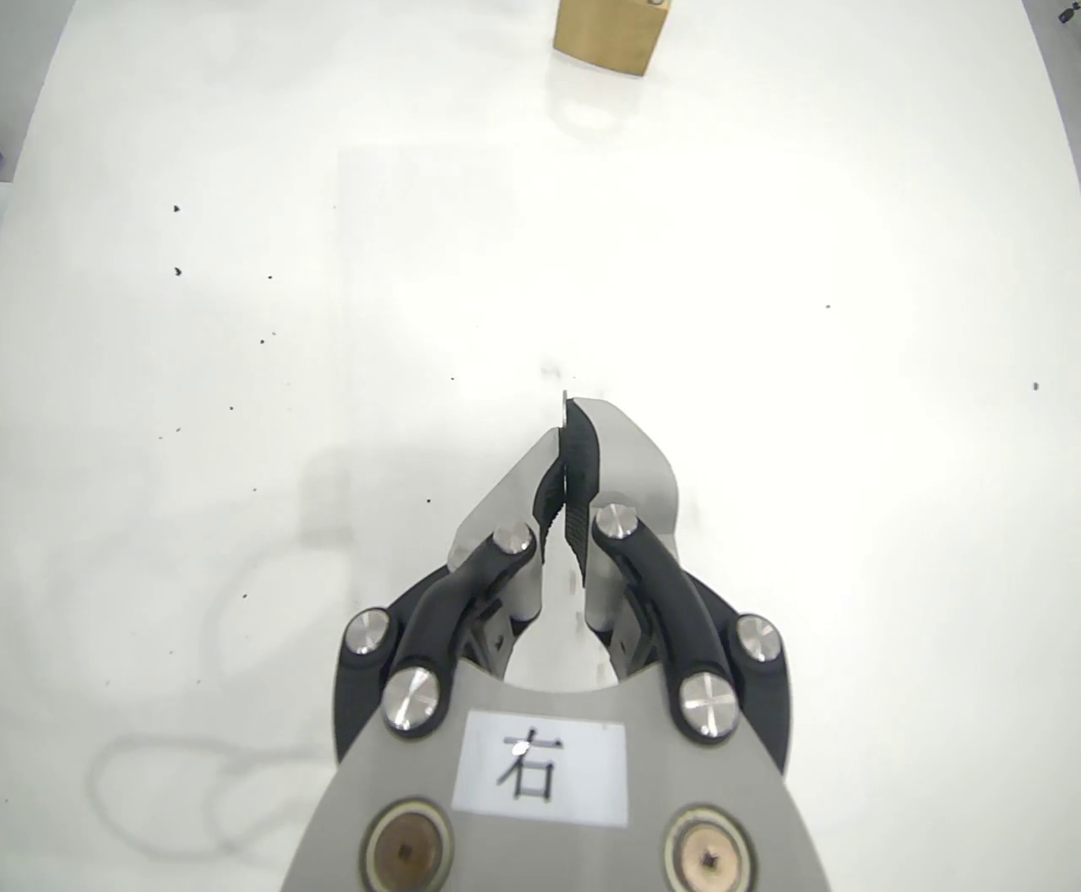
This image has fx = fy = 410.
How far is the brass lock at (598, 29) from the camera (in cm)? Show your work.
True size: about 4.5 cm
Endpoints: (556, 22), (658, 39)
Apparent size = sqrt((658 - 556)^2 + (39 - 22)^2) = 103 px
Depth = focal length * true size / apparent size = 410 * 4.5 / 103 = 17.9 cm
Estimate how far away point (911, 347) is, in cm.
18.6
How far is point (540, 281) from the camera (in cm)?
16.6
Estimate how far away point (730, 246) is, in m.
0.18
